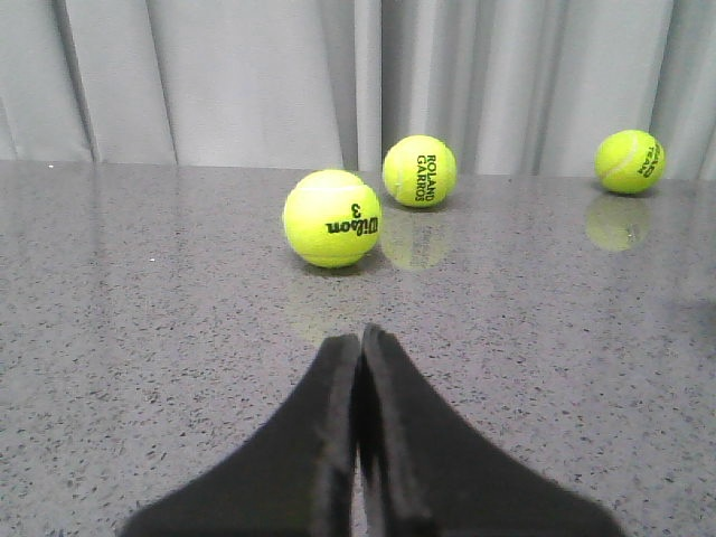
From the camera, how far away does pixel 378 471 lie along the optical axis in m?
0.084

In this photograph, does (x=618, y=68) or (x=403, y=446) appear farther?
(x=618, y=68)

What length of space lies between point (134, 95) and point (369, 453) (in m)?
0.605

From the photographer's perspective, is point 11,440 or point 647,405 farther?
point 647,405

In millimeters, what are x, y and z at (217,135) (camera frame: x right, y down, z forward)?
(-164, -125, 637)

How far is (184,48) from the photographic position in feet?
1.970

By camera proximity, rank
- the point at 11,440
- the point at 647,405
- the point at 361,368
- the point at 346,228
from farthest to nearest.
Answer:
the point at 346,228
the point at 647,405
the point at 11,440
the point at 361,368

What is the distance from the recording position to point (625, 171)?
551 millimetres

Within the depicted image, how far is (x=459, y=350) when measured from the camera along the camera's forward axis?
29.0cm

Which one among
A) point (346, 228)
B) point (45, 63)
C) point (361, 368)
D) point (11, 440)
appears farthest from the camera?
point (45, 63)

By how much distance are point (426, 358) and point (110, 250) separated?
0.842 feet

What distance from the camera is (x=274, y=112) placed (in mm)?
622

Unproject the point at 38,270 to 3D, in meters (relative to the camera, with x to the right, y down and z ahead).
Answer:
(-0.215, 0.018, 0.371)

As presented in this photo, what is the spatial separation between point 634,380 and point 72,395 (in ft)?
0.868

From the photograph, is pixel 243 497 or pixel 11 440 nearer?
pixel 243 497

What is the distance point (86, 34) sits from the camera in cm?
58.1

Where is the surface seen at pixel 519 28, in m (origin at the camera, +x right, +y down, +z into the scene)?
(0.168, -0.225, 0.578)

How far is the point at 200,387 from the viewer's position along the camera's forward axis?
0.257m

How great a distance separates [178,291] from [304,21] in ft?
1.183

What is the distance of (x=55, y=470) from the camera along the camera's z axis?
8.19 inches

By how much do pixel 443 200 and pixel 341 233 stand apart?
214mm

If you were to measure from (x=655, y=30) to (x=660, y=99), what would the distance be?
85mm

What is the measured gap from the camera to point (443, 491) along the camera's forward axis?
6.3 cm
